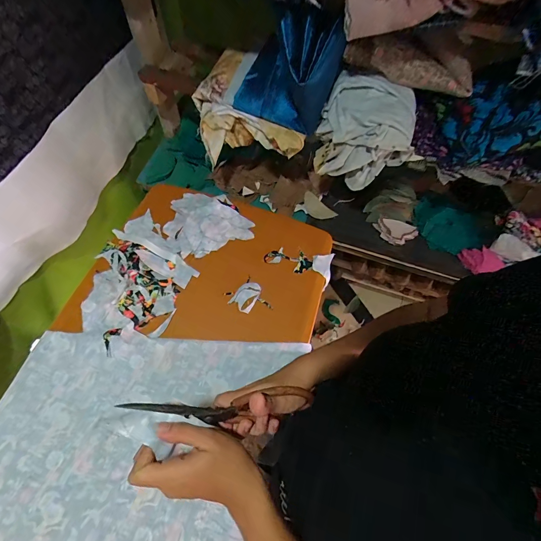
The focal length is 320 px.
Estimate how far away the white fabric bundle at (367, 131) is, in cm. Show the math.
Opposite edges: (359, 74), (359, 191)
Actual size ≈ 24.5 cm
Size in the image = 191 - 74 = 117 px
Distance from the camera = focal length × actual size / size in the image = 320 × 24.5 / 117 = 67.0 cm
